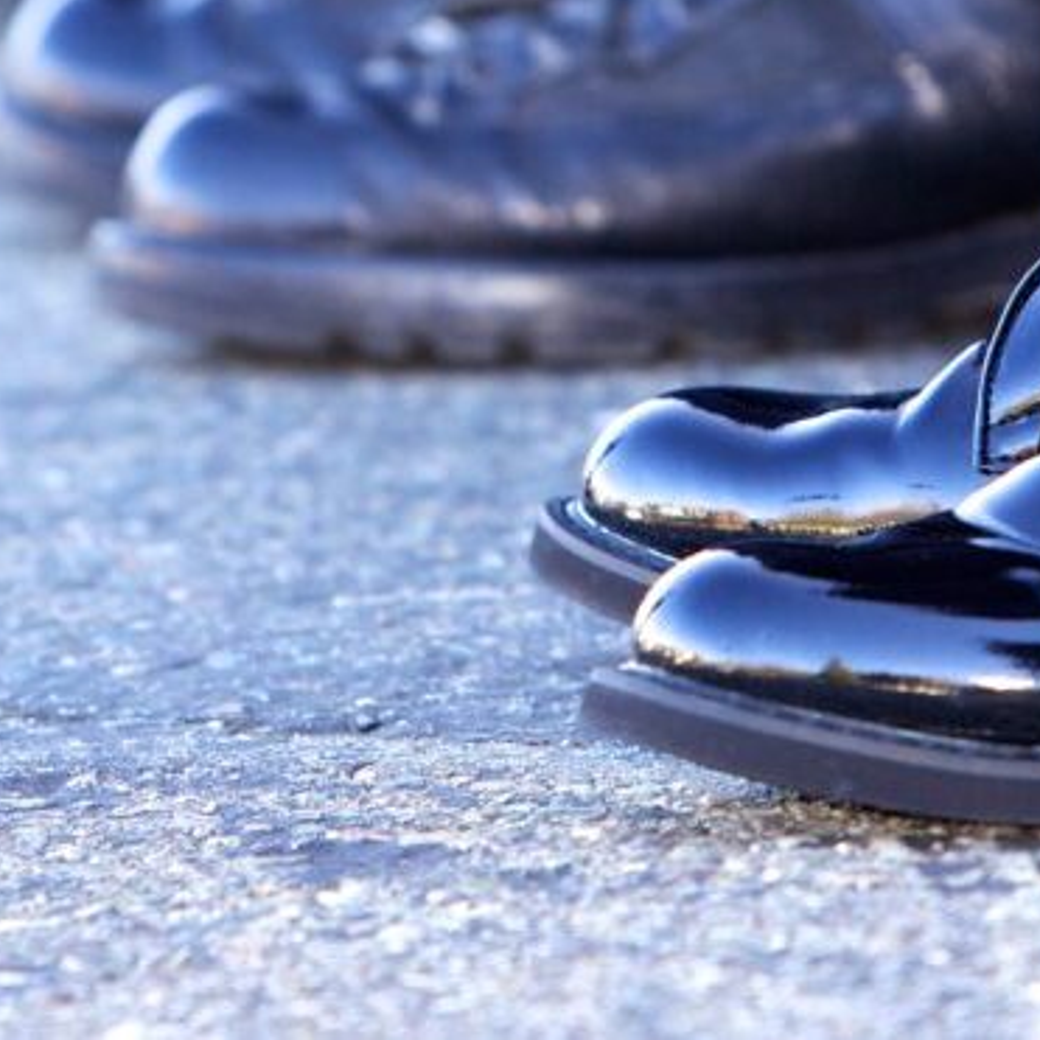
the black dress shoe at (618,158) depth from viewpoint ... 1.66 meters
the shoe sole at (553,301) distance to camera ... 1.65 meters
